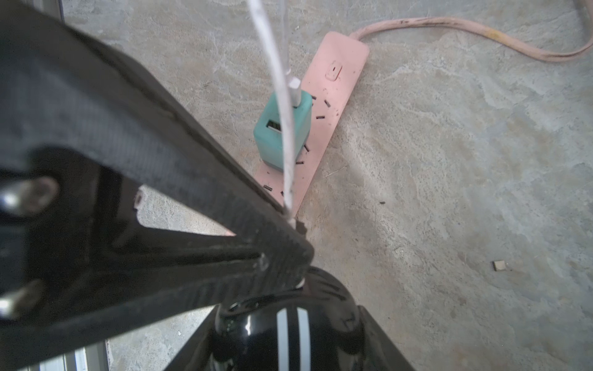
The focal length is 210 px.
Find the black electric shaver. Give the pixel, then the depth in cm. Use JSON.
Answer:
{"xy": [285, 324], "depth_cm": 6.6}

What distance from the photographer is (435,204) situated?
19.2cm

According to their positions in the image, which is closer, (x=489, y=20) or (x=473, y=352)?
(x=473, y=352)

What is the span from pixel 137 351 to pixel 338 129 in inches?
10.24

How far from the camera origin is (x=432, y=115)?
0.208 meters

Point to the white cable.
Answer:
[287, 150]

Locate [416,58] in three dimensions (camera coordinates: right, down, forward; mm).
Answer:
(137, -137, 220)

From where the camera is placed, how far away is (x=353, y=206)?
194mm

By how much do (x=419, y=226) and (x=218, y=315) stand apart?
0.185 m

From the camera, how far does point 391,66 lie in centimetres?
21.9

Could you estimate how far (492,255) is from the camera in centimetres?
18.3

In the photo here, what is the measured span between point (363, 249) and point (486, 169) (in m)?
0.139

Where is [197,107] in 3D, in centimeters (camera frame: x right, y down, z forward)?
(-9.4, -8.7, 21.8)

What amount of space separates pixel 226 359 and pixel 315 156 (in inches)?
5.89

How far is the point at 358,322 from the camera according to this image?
0.249 feet

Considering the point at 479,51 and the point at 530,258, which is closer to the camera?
the point at 530,258

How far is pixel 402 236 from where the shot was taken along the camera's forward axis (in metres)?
0.188

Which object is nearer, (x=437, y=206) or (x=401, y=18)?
(x=437, y=206)

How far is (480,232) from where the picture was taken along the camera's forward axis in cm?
18.7
